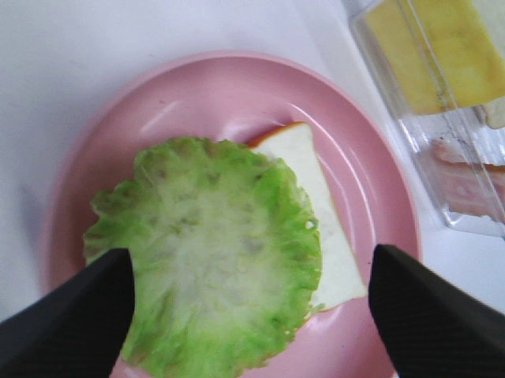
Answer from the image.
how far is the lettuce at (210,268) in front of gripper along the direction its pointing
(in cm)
5.3 centimetres
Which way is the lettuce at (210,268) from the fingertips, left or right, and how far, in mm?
Left: 18 millimetres
